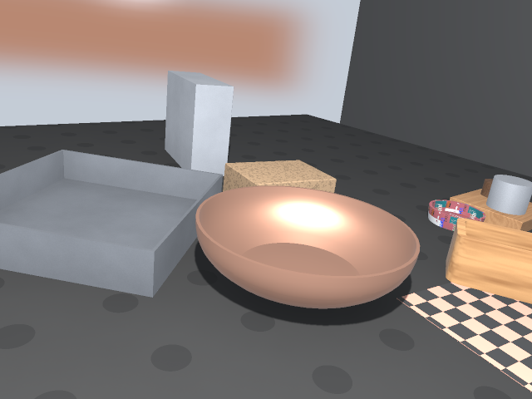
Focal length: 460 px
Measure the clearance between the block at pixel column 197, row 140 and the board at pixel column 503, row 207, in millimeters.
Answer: 254
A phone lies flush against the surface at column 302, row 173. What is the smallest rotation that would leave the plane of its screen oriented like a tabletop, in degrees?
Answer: 0
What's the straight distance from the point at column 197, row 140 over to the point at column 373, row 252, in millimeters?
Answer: 246
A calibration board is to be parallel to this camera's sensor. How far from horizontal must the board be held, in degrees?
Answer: 70
